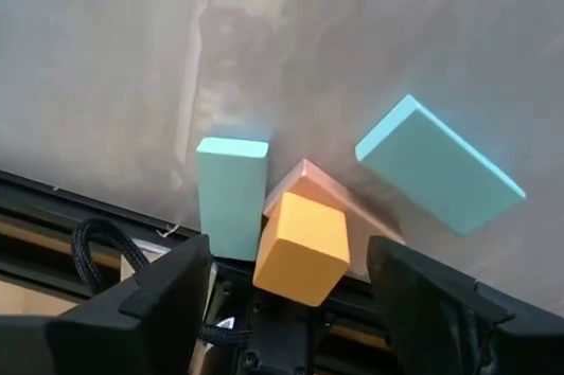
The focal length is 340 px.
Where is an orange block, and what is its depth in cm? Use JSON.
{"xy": [302, 259], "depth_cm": 12.7}
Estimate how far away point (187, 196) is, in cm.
17.7
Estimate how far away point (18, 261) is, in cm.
20.6
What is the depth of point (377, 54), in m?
0.126
